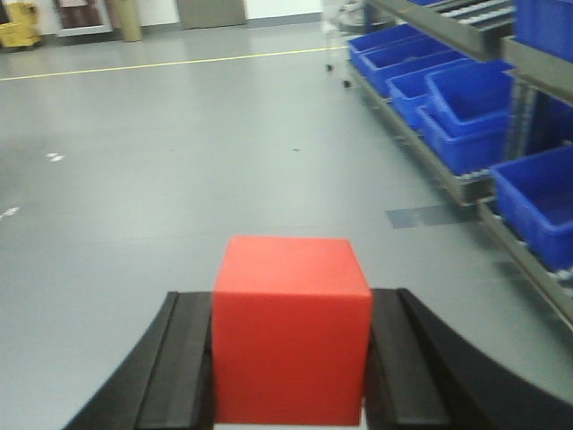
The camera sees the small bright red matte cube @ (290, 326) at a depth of 0.3 ft.
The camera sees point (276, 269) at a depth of 0.3 ft.
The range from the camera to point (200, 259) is 5.5 ft.
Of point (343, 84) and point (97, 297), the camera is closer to point (97, 297).
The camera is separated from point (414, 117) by 6.7 ft.
